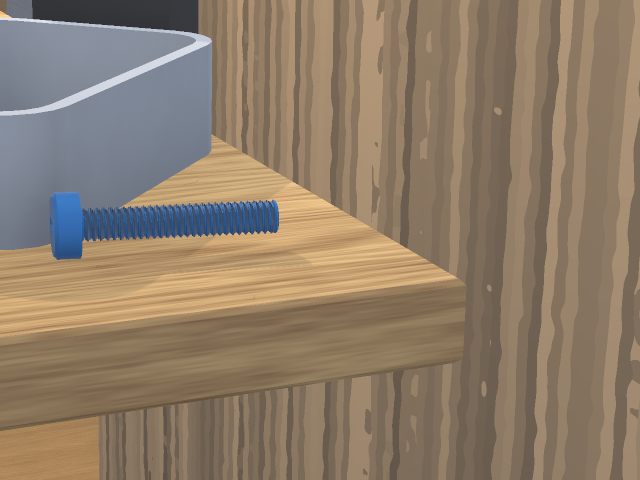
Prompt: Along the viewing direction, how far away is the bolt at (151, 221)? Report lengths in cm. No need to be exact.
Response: 58 cm.

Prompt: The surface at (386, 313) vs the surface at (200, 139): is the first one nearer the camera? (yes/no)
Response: Yes.

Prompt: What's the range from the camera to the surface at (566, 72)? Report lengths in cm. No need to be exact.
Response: 82 cm.

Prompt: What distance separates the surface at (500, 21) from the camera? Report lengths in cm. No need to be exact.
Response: 88 cm.

